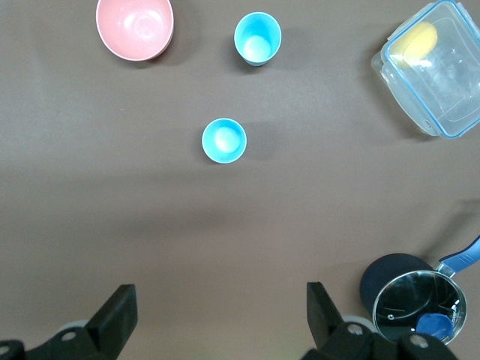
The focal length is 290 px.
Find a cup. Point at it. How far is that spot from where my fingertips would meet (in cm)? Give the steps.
Where the fingertips would meet: at (222, 286), depth ≈ 16.4 cm
Cup: at (257, 37), depth ≈ 53.7 cm
Forward = object depth - fingertip depth = 53.7 - 16.4 = 37.3 cm
Right of the fingertips ≈ 4.0 cm
Down from the fingertips ≈ -32.7 cm
Straight-line distance = sqrt(forward^2 + right^2 + down^2) = sqrt(37.3^2 + 4.0^2 + (-32.7)^2) = 49.8 cm
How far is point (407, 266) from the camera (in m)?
0.554
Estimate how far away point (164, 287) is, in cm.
64.4
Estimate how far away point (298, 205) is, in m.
0.599
